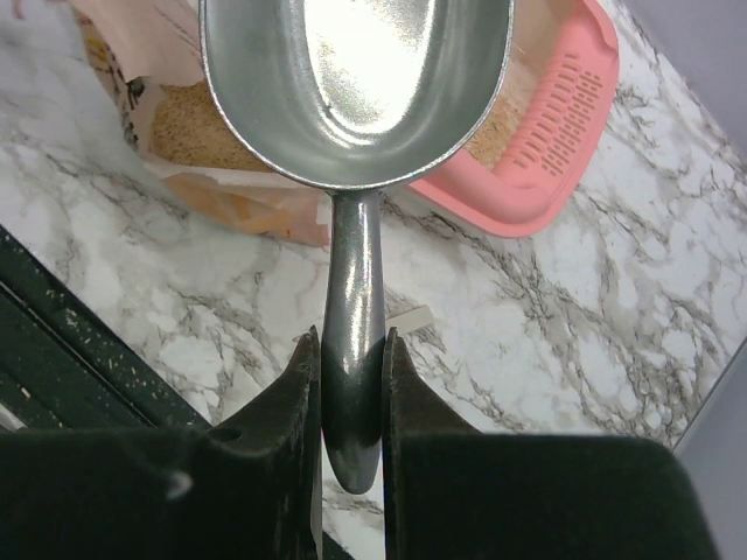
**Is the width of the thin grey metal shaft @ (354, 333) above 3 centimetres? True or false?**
False.

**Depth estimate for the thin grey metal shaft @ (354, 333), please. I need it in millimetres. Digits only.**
128

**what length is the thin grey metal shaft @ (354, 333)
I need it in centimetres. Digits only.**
8.5

